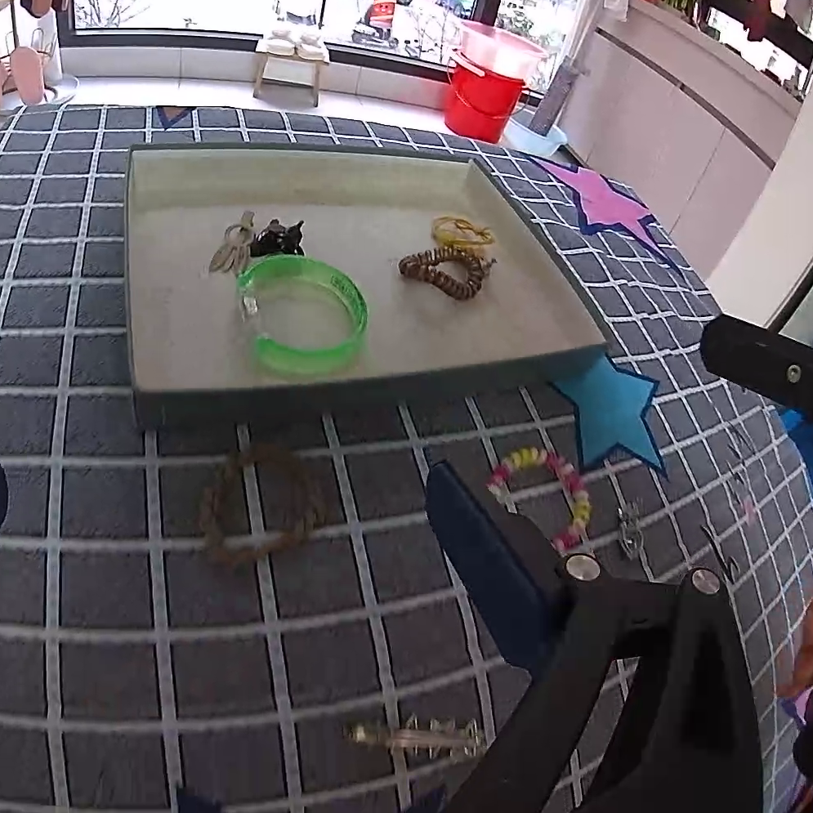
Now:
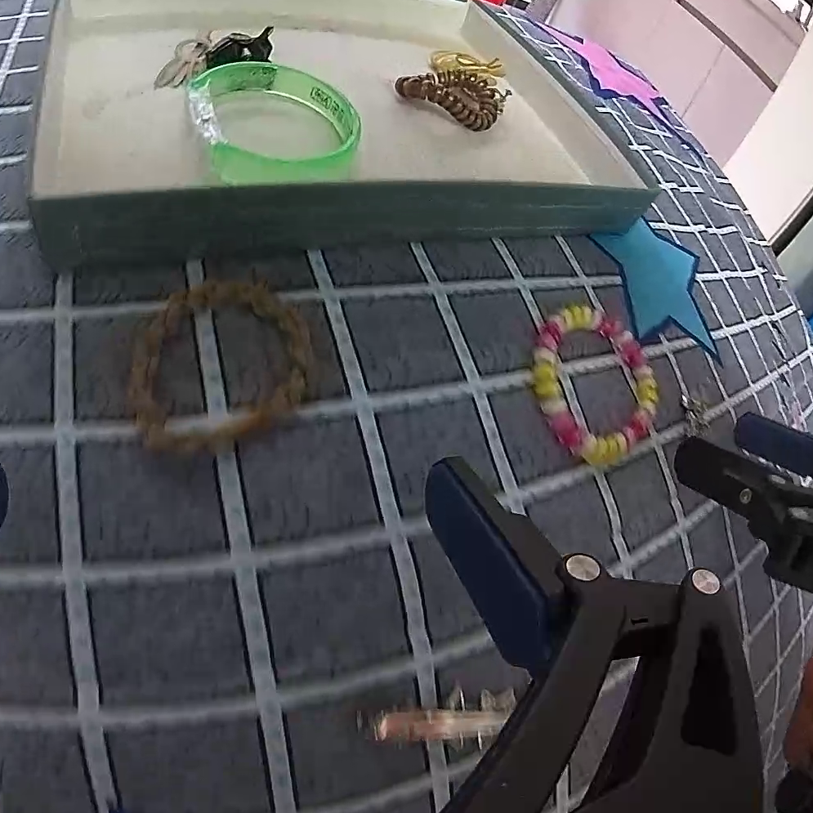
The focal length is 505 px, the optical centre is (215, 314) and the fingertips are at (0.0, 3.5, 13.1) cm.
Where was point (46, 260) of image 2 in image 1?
[138, 423]
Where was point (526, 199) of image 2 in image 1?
[495, 369]
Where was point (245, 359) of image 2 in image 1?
[277, 500]
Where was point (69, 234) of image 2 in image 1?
[158, 411]
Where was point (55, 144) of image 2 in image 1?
[140, 331]
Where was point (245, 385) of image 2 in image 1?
[276, 517]
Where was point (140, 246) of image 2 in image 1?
[205, 414]
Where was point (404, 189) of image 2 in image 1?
[396, 375]
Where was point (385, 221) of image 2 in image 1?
[381, 390]
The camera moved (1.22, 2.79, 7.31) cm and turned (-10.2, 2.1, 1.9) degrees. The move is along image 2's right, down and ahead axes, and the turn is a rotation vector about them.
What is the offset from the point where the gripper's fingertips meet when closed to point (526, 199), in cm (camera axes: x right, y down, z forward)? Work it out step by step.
Match in image 1: (495, 369)
Lens distortion: too large to triangulate
Estimated depth ≈ 16.5 cm
Right of the camera ≈ 12.1 cm
Down from the camera ≈ -4.4 cm
From the fingertips = (right, down, depth) - fingertips = (12.1, -4.4, 16.5) - (0.0, 3.5, 13.1) = (12.1, -7.9, 3.4) cm
If I closed now, would that point be between the fingertips? no
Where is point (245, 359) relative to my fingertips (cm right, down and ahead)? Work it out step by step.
Match in image 1: (277, 500)
Lens distortion: too large to triangulate
Estimated depth ≈ 14.9 cm
Right of the camera = (x - centre x) × depth / focal length = (245 - 215) × 14.9 / 505 = 0.9 cm
Down from the camera = (y - centre y) × depth / focal length = (359 - 314) × 14.9 / 505 = 1.3 cm
From the fingertips = (right, down, depth) - fingertips = (0.9, 1.3, 14.9) - (0.0, 3.5, 13.1) = (0.9, -2.2, 1.8) cm
If I closed now, would that point be between the fingertips? no
